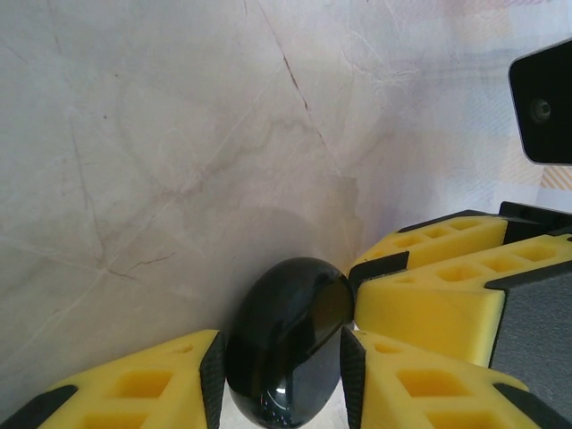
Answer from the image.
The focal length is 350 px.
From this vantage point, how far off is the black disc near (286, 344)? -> 0.088 meters.
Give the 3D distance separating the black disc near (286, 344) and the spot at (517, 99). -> 0.134 meters.
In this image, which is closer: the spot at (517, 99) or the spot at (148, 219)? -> The spot at (148, 219).
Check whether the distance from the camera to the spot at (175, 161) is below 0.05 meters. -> No.
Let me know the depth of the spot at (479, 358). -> 0.087 meters.
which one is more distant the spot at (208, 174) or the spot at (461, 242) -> The spot at (461, 242).
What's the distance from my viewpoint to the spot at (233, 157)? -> 0.089 meters.
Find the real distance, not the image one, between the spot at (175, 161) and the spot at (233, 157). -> 0.017 meters.
